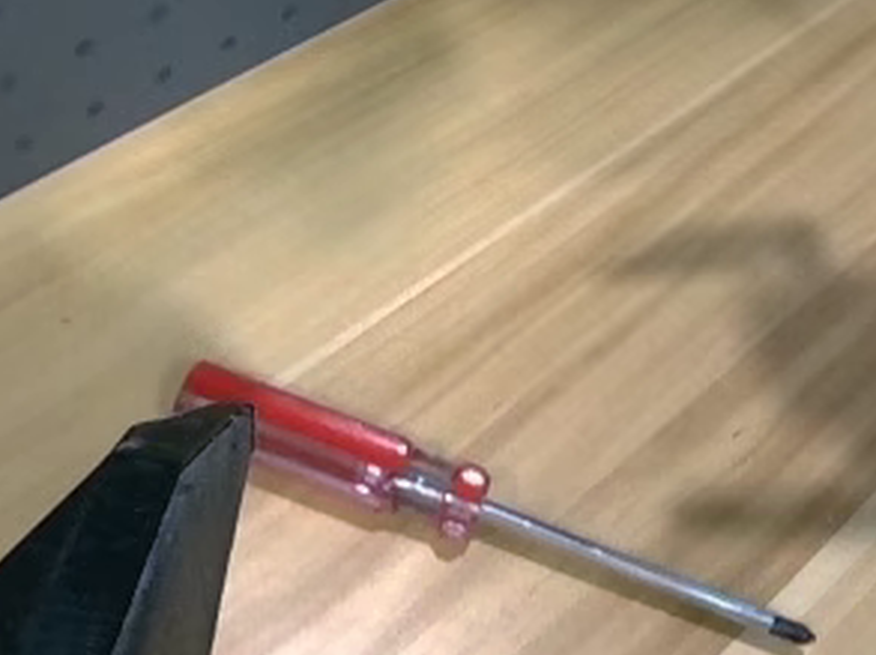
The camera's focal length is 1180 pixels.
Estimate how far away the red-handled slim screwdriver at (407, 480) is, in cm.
30.9
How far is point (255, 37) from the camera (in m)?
0.38
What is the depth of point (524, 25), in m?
0.42
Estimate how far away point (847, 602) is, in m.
0.32
